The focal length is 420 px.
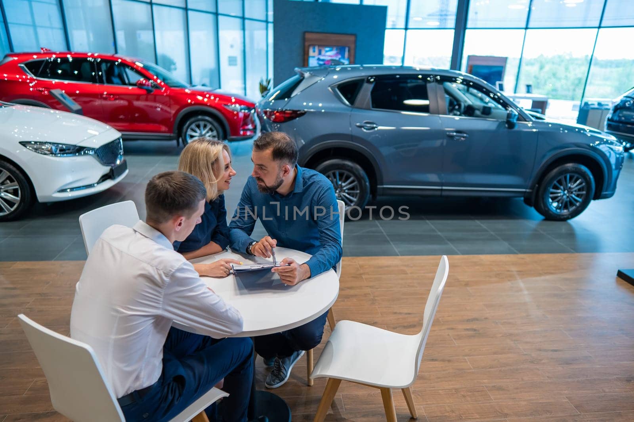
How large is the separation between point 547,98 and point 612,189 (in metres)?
5.56

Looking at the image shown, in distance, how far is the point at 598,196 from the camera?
4.77 metres

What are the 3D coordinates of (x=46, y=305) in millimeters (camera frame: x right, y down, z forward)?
(-1875, 658, 2912)

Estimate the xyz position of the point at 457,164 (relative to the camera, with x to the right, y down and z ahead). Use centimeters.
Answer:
(148, -49, 443)

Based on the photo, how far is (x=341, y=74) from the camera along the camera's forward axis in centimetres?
435

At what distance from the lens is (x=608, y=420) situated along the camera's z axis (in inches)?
84.8

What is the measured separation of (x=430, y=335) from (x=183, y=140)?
213 inches

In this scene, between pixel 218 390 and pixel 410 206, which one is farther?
pixel 410 206

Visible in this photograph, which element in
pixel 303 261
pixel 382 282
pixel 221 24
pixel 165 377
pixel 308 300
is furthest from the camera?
pixel 221 24

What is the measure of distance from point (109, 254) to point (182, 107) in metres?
5.77

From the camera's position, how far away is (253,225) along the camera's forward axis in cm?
245

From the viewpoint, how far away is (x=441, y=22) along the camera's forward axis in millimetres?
11898

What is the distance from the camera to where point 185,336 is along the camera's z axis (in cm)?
185

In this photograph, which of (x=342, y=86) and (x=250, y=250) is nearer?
(x=250, y=250)

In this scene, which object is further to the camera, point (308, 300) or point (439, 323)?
point (439, 323)

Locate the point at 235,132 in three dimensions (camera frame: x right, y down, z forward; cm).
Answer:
(-134, -129, 689)

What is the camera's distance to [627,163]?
25.7 ft

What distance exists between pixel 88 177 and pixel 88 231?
2.53m

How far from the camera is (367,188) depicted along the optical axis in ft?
14.9

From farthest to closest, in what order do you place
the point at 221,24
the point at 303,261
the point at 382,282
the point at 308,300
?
the point at 221,24
the point at 382,282
the point at 303,261
the point at 308,300

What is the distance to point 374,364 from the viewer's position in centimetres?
184

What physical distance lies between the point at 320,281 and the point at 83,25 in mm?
10006

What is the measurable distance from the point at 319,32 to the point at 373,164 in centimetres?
576
